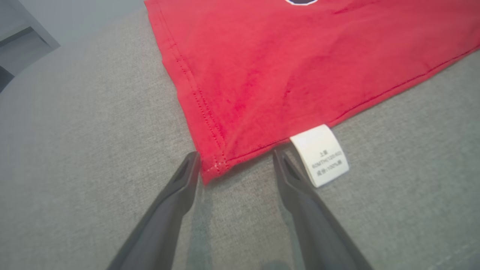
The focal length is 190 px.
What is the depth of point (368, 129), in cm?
11.5
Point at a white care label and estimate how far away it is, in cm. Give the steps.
Location: (320, 155)
Edges: (309, 130), (333, 179)
Size in the image = sqrt((333 - 309)^2 + (179 - 130)^2) = 55 px
Physical size ≈ 3.1 cm
Distance = focal length * physical size / size in the image = 190 * 3.1 / 55 = 10.7 cm
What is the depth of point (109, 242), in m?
0.107
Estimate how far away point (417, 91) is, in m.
0.120
